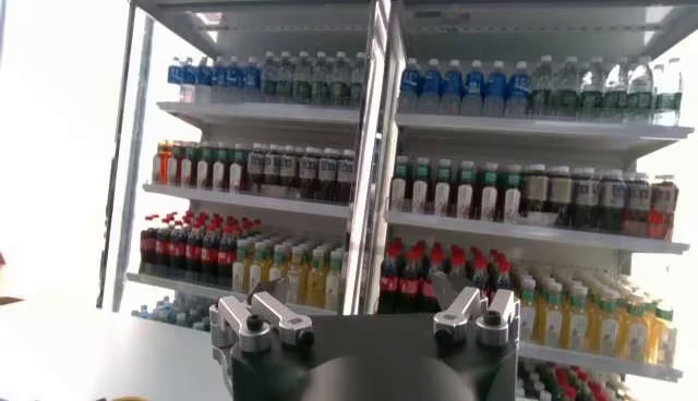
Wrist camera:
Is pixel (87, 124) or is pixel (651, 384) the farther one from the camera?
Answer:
pixel (87, 124)
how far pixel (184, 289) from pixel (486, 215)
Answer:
about 112.4 cm
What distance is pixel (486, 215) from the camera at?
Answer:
about 117.6 cm
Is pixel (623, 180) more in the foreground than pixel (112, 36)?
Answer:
yep
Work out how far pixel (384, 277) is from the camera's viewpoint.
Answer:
about 119.4 cm
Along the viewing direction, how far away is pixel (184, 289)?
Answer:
about 136.0 cm
